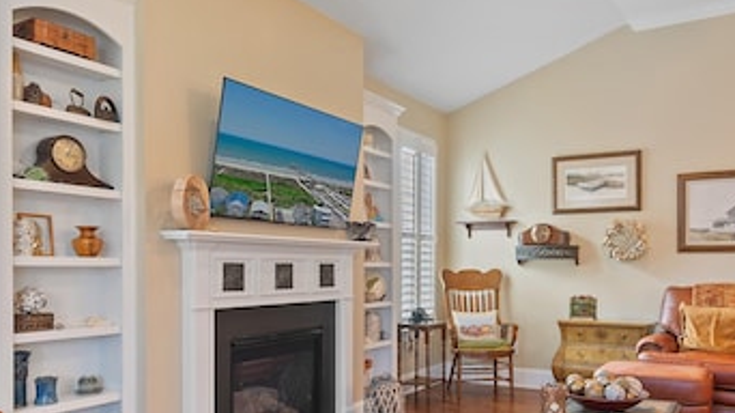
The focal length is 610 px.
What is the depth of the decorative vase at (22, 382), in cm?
281.6
